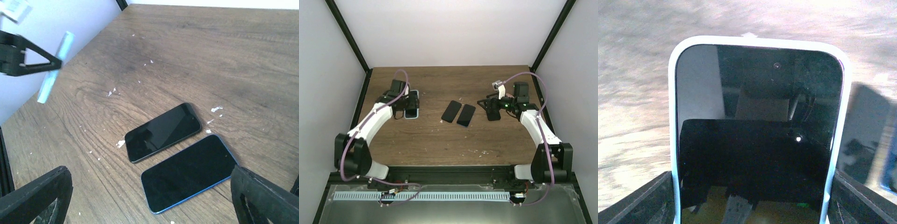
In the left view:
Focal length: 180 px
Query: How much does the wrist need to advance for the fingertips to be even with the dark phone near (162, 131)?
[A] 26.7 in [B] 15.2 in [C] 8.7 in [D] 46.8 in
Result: C
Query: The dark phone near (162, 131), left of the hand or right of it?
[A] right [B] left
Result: A
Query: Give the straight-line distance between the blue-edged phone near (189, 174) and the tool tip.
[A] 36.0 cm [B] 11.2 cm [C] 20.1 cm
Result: C
